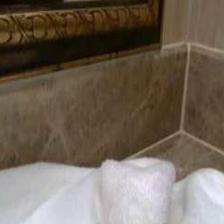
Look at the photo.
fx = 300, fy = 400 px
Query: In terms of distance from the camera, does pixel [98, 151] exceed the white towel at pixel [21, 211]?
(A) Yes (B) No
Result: A
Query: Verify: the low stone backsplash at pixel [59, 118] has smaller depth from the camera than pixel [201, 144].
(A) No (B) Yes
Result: B
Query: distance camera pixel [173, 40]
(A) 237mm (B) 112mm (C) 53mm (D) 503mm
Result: D
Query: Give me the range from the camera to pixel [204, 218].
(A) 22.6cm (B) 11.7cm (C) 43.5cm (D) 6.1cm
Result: A
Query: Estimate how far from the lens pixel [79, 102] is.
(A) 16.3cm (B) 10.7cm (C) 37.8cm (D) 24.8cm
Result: C
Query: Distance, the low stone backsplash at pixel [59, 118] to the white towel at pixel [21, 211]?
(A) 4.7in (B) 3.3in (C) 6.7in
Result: A
